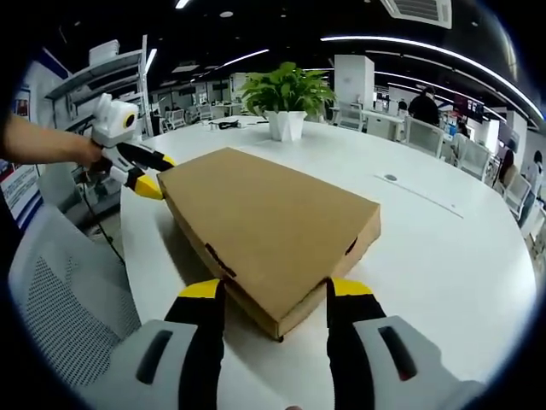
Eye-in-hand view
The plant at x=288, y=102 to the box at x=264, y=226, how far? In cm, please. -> 60.8cm
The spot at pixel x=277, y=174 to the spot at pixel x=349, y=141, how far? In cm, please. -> 66.4cm
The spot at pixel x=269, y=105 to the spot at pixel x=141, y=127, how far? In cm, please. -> 197.7cm
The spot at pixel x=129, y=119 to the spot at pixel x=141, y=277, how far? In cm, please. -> 24.8cm
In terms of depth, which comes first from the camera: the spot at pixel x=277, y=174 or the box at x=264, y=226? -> the box at x=264, y=226
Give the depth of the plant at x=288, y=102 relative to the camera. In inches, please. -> 23.7in
